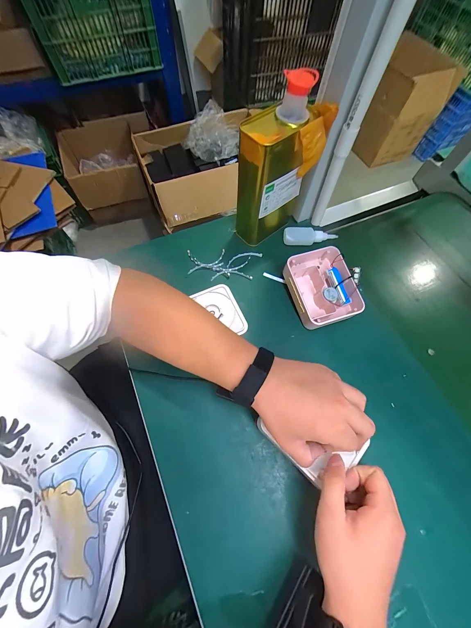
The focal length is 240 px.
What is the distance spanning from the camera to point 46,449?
282 millimetres

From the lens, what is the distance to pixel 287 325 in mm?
445

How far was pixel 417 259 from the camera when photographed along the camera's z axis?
2.127ft

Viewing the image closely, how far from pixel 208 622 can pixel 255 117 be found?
643 millimetres

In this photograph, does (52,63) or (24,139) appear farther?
(24,139)

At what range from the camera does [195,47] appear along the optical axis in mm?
1394

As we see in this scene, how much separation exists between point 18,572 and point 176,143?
5.061 feet

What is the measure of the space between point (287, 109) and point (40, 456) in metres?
0.527

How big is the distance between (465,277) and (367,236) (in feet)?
1.071

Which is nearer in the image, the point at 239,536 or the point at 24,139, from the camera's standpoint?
the point at 239,536

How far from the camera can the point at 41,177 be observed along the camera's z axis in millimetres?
863

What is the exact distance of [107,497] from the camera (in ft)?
1.174

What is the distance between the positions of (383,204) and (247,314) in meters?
0.520

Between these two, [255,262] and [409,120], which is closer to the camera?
[255,262]

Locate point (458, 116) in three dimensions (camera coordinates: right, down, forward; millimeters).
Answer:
(1323, -1172, 1450)

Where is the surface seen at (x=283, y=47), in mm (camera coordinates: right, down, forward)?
(211, -1178, 1081)

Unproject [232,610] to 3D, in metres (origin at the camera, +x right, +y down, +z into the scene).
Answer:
(-0.004, 0.352, 0.291)

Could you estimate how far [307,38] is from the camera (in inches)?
42.92

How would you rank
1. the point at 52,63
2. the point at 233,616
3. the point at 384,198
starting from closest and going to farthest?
1. the point at 233,616
2. the point at 384,198
3. the point at 52,63

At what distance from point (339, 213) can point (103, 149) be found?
1.490 metres

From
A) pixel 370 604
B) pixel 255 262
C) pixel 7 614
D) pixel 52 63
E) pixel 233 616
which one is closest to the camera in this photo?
pixel 7 614

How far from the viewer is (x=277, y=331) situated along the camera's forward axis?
44.7 cm

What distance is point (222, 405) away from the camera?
0.380 meters
